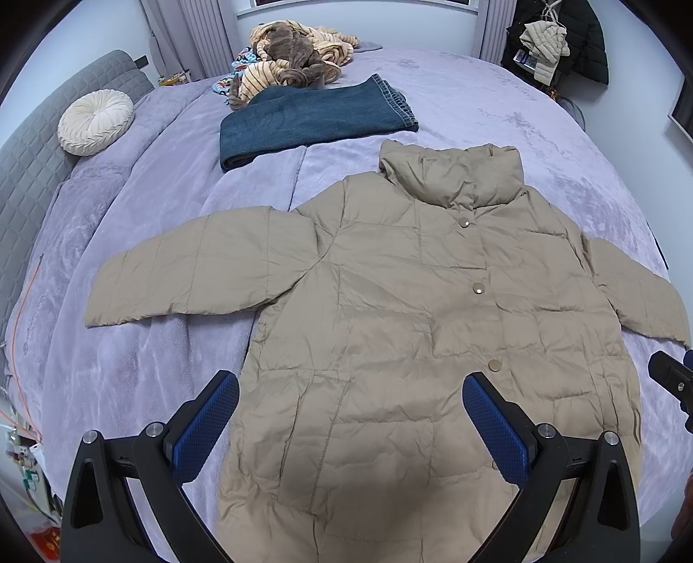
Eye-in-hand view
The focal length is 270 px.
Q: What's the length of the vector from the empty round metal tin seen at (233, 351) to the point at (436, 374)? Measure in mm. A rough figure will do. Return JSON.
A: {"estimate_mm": null}
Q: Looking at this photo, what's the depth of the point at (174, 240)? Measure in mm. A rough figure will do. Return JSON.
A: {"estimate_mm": 341}
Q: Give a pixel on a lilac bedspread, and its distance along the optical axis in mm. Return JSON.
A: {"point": [129, 372], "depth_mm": 278}
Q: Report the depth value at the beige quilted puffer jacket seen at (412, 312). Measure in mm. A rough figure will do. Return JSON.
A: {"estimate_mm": 294}
